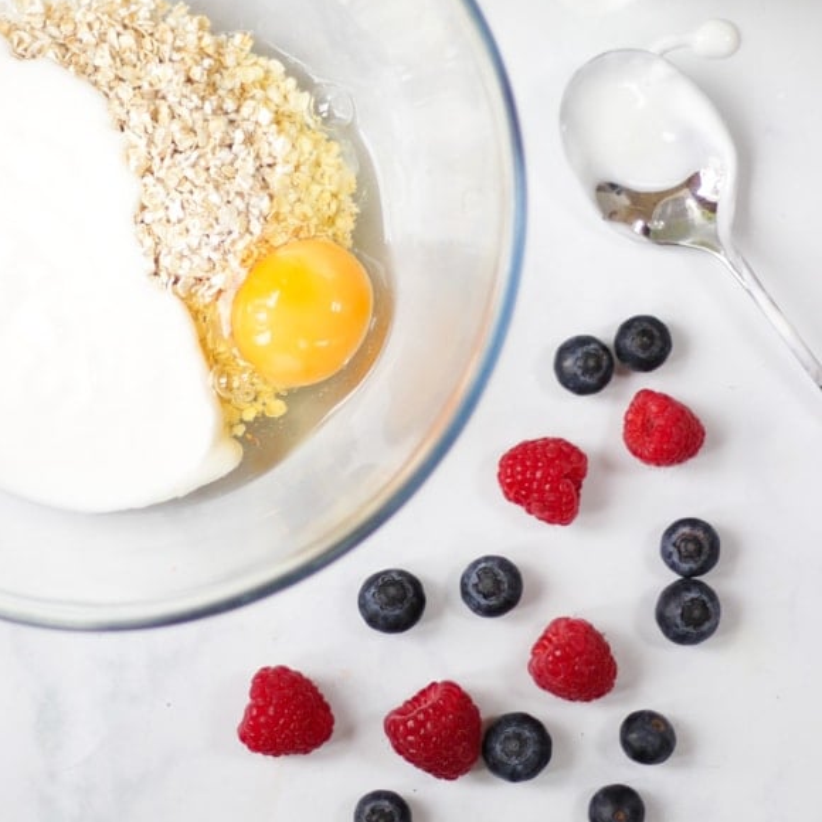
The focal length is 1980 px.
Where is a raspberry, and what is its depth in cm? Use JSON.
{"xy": [284, 713], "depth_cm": 46.4}
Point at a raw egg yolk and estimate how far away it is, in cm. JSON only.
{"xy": [302, 312], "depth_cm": 45.7}
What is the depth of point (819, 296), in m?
0.471
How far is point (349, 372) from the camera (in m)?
0.479
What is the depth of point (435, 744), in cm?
46.3
